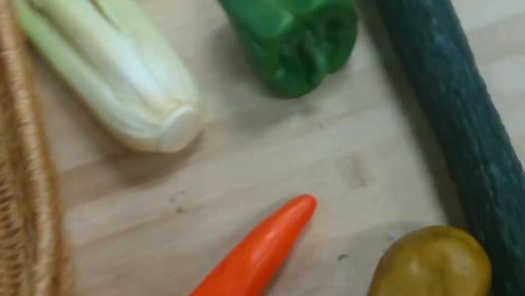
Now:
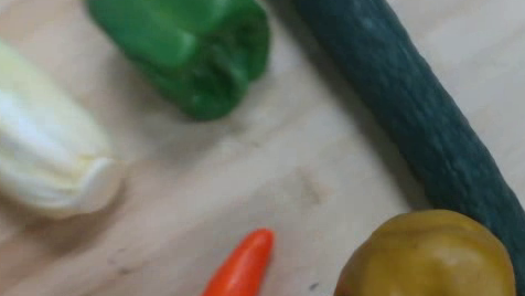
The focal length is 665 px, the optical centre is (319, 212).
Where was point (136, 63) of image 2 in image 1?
[237, 30]
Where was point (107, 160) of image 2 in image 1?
[192, 109]
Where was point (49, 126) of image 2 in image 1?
[153, 69]
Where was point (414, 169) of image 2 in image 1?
[453, 170]
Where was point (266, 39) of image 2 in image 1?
[352, 38]
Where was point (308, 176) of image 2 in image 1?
[359, 162]
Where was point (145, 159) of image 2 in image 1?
[223, 120]
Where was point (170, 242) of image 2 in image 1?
[227, 193]
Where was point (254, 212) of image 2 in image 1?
[305, 183]
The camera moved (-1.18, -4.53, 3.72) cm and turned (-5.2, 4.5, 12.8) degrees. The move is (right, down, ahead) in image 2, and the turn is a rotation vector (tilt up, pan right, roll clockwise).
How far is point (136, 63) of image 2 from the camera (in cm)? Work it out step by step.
In image 1: (237, 30)
Lens distortion: small
With the camera's turn undone = (237, 30) rotated by (5.2, -4.5, -12.8) degrees = (133, -10)
Shift in y = -10 − 63 = -73 px
Pixels from centre = -10 − 212 = -222 px
Depth = (focal length × move down − pixels from centre × move ahead) ÷ shift = (665 × (-4.53) − (-222) × 3.72) ÷ (-73) = (-3012.45 − (-825.84)) ÷ (-73) = -2186.61 ÷ (-73) = 30.0 cm
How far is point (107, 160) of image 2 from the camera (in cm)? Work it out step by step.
In image 1: (192, 109)
Lens distortion: small
With the camera's turn undone = (192, 109) rotated by (5.2, -4.5, -12.8) degrees = (107, 82)
Shift in y = 82 − 160 = -78 px
Pixels from centre = 82 − 212 = -130 px
Depth = (focal length × move down − pixels from centre × move ahead) ÷ shift = (665 × (-4.53) − (-130) × 3.72) ÷ (-78) = (-3012.45 − (-483.6)) ÷ (-78) = -2528.85 ÷ (-78) = 32.4 cm
